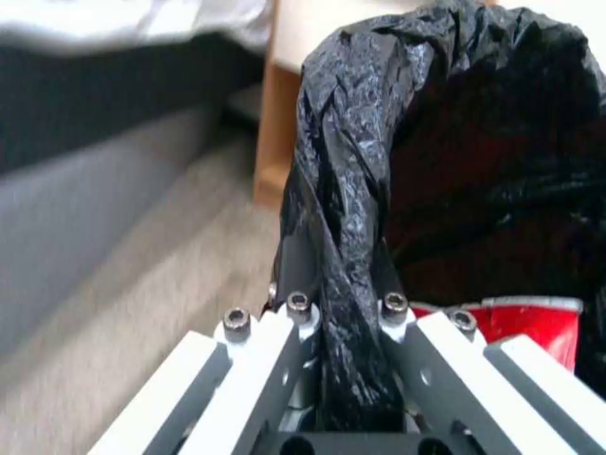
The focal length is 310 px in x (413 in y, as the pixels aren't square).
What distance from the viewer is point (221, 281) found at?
22.69 inches

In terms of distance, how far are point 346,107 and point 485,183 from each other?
0.419ft

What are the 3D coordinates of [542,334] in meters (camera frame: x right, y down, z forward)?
(0.154, 0.051, 0.197)

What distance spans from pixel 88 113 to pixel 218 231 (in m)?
0.309

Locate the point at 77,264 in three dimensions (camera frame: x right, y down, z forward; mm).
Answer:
(-353, 41, 474)

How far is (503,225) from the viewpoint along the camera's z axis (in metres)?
0.204

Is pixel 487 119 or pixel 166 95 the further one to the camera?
pixel 166 95

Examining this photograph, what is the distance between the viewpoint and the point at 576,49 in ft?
0.484

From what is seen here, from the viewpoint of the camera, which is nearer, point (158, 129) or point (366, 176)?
point (366, 176)

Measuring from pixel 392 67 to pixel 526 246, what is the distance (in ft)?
0.493

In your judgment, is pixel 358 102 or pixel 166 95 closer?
pixel 358 102

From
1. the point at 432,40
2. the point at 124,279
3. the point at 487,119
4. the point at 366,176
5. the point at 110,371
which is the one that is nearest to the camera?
the point at 366,176

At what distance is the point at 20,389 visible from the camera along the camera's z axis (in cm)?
37.7

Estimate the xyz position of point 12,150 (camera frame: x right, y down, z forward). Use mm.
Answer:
(-321, -65, 335)

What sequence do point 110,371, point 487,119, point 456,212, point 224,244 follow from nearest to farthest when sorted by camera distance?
point 487,119 → point 456,212 → point 110,371 → point 224,244

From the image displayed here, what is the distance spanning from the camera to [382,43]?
0.403ft

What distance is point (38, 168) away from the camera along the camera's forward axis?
368 millimetres

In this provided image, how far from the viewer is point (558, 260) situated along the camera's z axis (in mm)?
200

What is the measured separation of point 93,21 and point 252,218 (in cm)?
44.8

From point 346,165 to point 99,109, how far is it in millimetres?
442

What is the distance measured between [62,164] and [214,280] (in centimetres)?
26.5

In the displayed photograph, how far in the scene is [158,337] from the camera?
1.539ft

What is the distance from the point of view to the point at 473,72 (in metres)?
0.151
